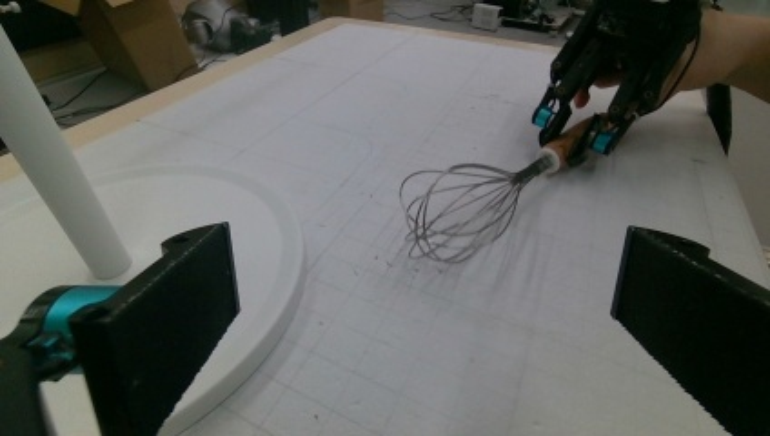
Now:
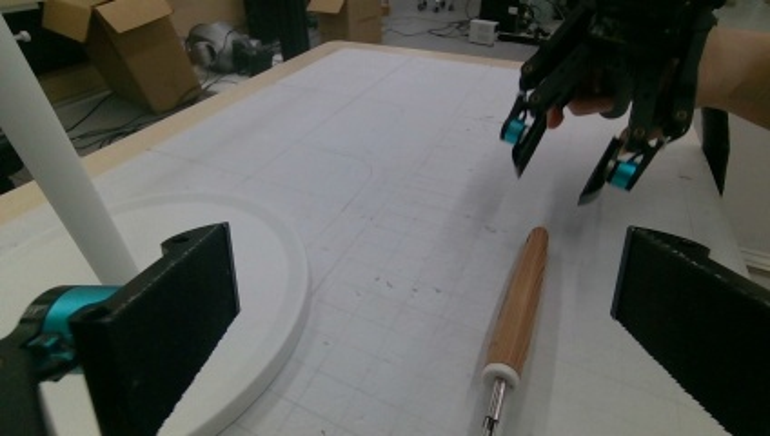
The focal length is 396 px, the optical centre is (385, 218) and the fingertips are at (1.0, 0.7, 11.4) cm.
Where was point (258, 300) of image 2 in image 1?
[250, 278]
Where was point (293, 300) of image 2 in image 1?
[286, 278]
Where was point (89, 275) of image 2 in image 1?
[71, 252]
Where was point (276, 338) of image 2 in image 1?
[268, 318]
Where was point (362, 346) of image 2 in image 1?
[359, 327]
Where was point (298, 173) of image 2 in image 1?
[295, 148]
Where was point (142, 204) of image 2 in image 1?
[129, 176]
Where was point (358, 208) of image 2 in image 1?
[357, 184]
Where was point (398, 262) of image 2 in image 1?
[398, 241]
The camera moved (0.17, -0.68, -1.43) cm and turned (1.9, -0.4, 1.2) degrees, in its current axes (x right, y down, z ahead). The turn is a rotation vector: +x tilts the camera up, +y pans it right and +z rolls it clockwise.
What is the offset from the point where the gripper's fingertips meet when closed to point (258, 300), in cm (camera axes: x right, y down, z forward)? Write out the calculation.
Match in image 1: (250, 278)
Lens distortion: small
With the camera's turn undone = (250, 278) rotated by (-1.9, 0.4, -1.2) degrees = (254, 294)
Parallax in y = 294 - 300 = -6 px, too small to triangulate
Depth ≈ 22.3 cm
Right of the camera = (x - centre x) * depth / focal length = (258 - 385) * 22.3 / 396 = -7.2 cm
Down from the camera = (y - centre y) * depth / focal length = (300 - 218) * 22.3 / 396 = 4.6 cm
Offset = (right, down, depth) - fingertips = (-7.2, 4.6, 22.3) - (1.0, 0.7, 11.4) = (-8.2, 3.9, 10.9) cm
Between the fingers? no
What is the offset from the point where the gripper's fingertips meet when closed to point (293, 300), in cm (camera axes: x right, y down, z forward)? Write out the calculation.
Match in image 1: (286, 278)
Lens distortion: small
With the camera's turn undone = (286, 278) rotated by (-1.9, 0.4, -1.2) degrees = (290, 293)
Parallax in y = 293 - 300 = -7 px, too small to triangulate
Depth ≈ 22.3 cm
Right of the camera = (x - centre x) * depth / focal length = (293 - 385) * 22.3 / 396 = -5.2 cm
Down from the camera = (y - centre y) * depth / focal length = (300 - 218) * 22.3 / 396 = 4.6 cm
Offset = (right, down, depth) - fingertips = (-5.2, 4.6, 22.3) - (1.0, 0.7, 11.4) = (-6.2, 3.9, 10.9) cm
Between the fingers? no
